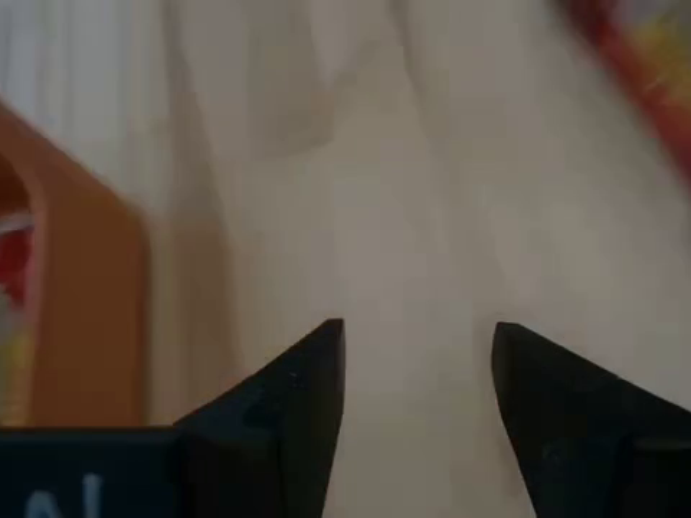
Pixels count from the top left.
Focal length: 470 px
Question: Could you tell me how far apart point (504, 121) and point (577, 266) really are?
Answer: 7.6 cm.

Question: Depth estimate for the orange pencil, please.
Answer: Not in the image.

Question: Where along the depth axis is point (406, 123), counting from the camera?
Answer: 22.7 cm.

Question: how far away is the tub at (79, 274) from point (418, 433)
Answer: 14.9 cm.

